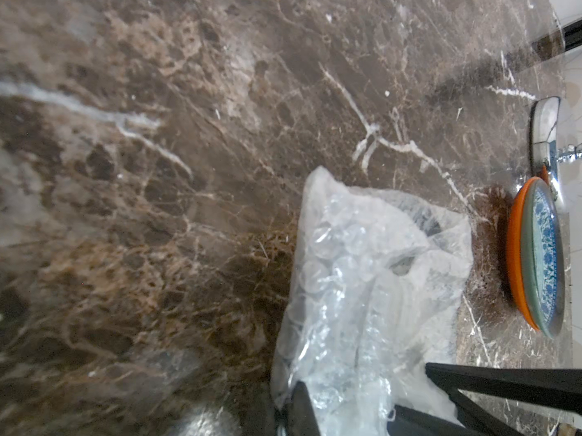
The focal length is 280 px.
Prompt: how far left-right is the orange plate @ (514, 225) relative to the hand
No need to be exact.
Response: right 9 inches

